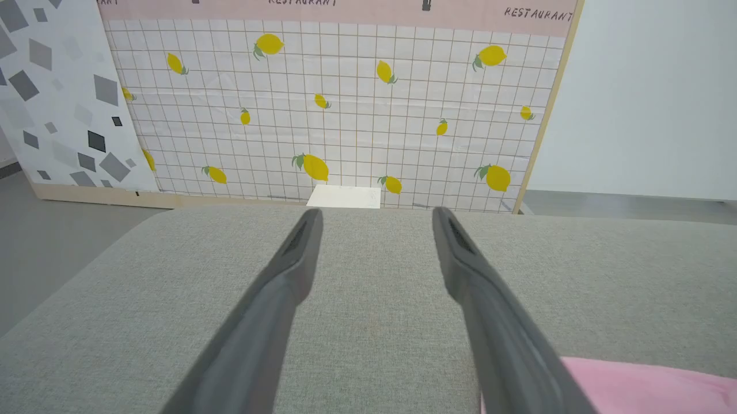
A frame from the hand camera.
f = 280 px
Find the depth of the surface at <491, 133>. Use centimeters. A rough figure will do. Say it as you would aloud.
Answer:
eighty-two centimetres
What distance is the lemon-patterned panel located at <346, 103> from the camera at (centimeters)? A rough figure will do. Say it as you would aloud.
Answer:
eighty centimetres
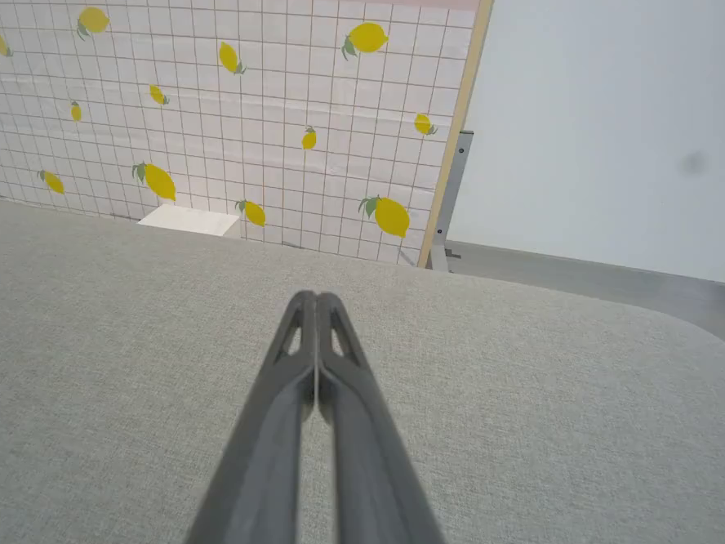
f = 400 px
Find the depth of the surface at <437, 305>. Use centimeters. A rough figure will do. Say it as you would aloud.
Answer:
forty centimetres
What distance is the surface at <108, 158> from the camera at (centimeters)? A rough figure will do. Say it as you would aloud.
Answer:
ninety-three centimetres
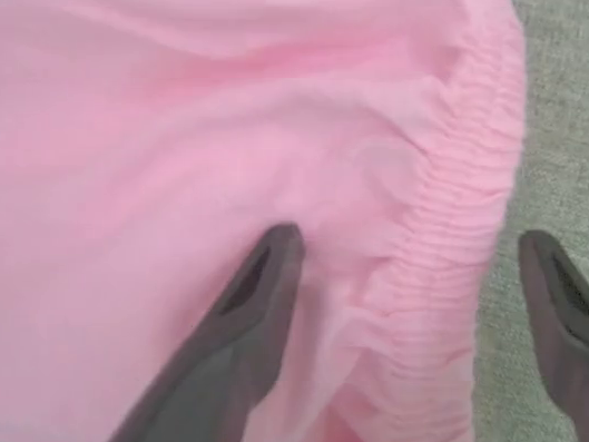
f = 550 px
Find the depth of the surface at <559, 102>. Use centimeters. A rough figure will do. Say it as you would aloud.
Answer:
eleven centimetres
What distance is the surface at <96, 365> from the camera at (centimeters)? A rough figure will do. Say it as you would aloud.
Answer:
thirteen centimetres
